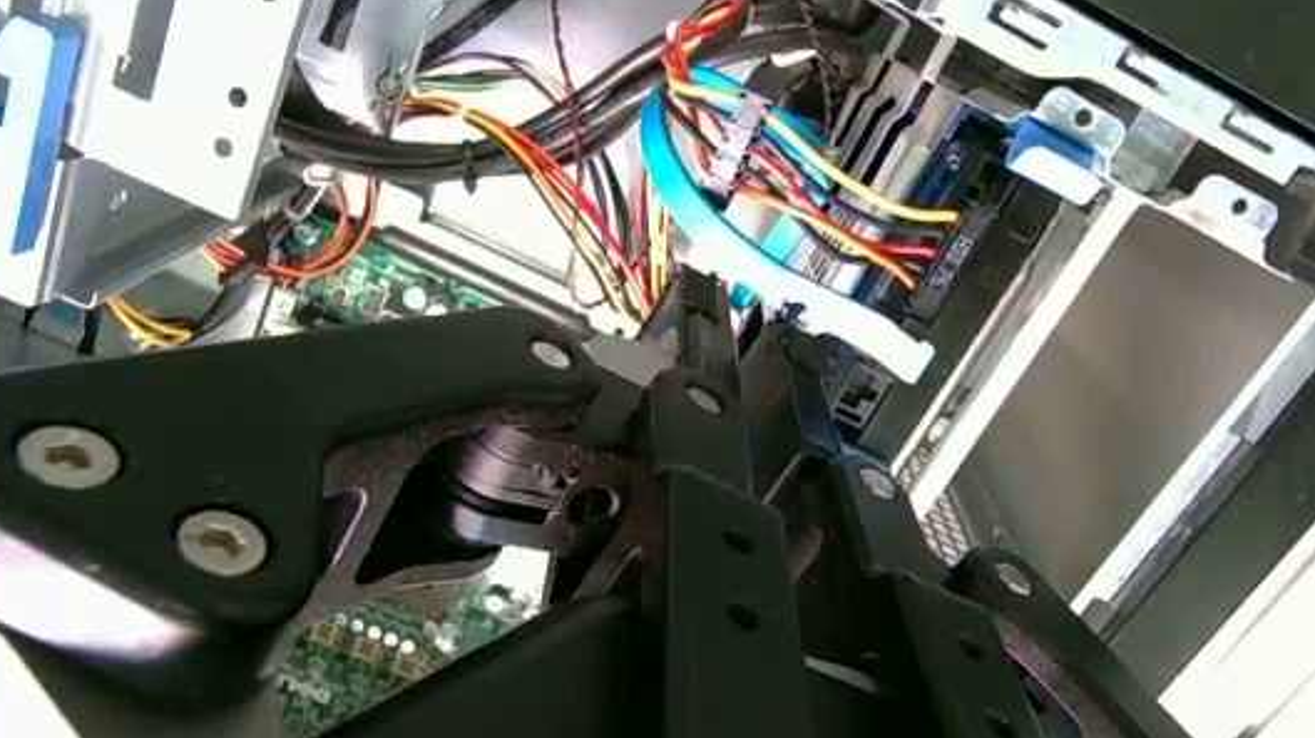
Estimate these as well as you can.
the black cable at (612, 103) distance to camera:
10.9 in
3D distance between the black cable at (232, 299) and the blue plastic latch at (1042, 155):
10.9 in
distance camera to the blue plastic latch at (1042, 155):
7.1 in
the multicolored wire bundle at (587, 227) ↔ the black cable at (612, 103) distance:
1.4 in
